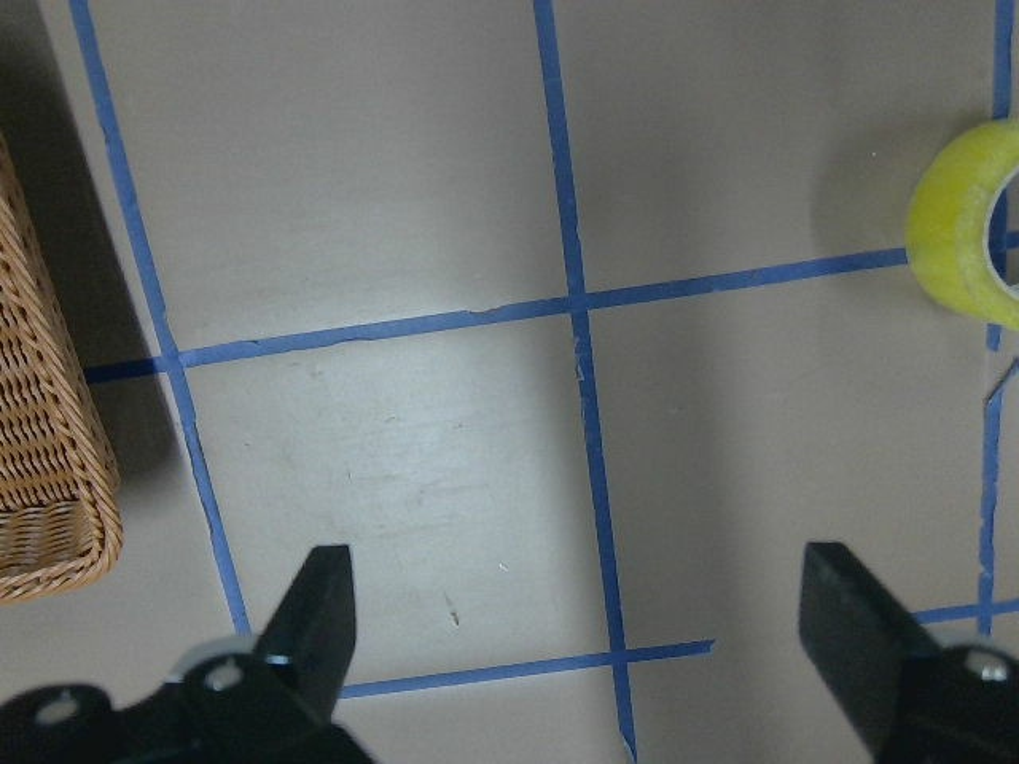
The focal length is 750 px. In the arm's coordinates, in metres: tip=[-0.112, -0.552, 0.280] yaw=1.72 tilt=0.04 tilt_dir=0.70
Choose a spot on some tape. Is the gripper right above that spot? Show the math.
Tape: pixel (960, 187)
Where the gripper would land: (542, 331)
Offset right in the picture ≈ 0.210 m
Offset up in the picture ≈ 0.077 m
Picture right, in the arm's axes = (cos(yaw), sin(yaw)) = (cos(1.72), sin(1.72)) = (-0.149, 0.989)
Picture up, in the arm's axes = (-sin(yaw), cos(yaw)) = (-0.989, -0.149)
Move = offset right · picture right + offset up · picture up = 0.210 · (-0.149, 0.989) + 0.077 · (-0.989, -0.149) = (-0.107, 0.196) m
Goal = tip + move = (-0.112, -0.552) + (-0.107, 0.196) = (-0.219, -0.356) m
Length of the move = √((-0.107)² + 0.196²) = 0.223 m
Lined up (within 0.02 m)? 0.223 ≥ 0.02, so no
